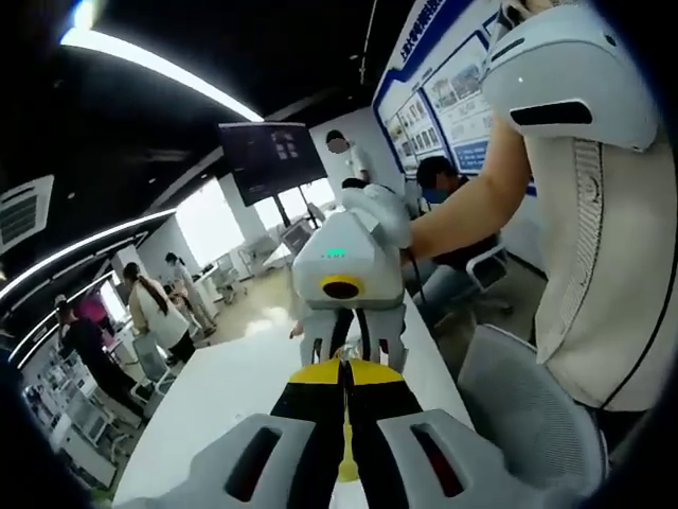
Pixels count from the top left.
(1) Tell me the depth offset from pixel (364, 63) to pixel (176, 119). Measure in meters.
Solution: Around -0.51 meters, I think.
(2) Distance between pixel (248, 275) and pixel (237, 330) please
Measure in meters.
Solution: About 2.18 meters, straight-line.
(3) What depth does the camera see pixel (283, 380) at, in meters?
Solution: Approximately 0.60 meters.
